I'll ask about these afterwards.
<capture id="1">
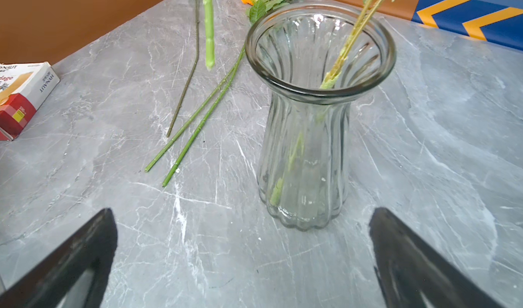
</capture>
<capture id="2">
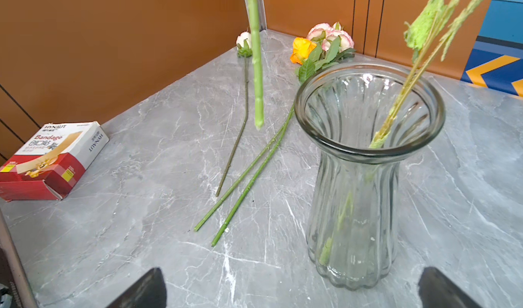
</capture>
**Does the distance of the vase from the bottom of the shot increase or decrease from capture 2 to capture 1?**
increase

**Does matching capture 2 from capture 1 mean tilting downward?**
no

